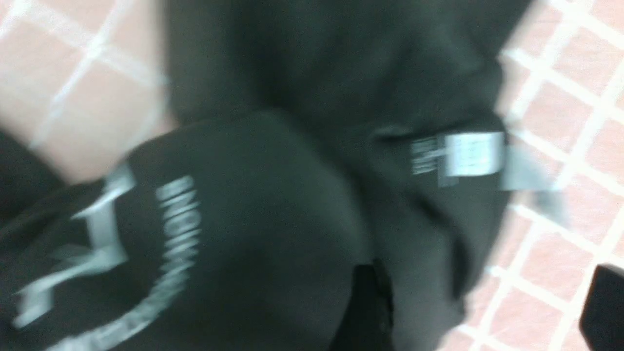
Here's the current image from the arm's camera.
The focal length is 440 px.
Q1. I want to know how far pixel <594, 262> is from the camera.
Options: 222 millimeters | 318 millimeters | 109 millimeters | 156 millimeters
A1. 222 millimeters

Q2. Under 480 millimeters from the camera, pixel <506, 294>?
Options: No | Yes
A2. Yes

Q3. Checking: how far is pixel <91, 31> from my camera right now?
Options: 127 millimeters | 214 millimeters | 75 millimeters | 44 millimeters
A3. 214 millimeters

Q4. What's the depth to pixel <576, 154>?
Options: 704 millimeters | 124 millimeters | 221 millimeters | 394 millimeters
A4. 221 millimeters

